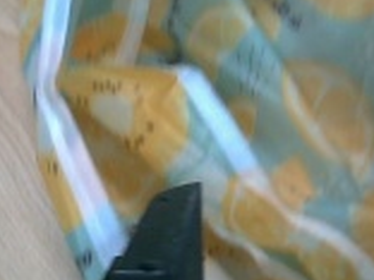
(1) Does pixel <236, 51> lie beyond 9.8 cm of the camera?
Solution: Yes
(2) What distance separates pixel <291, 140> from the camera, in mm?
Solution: 165 mm
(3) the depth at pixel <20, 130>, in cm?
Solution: 19.1 cm
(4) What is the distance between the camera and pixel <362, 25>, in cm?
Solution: 16.9 cm
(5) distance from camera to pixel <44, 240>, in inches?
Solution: 6.5 in
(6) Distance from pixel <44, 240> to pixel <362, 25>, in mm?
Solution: 123 mm
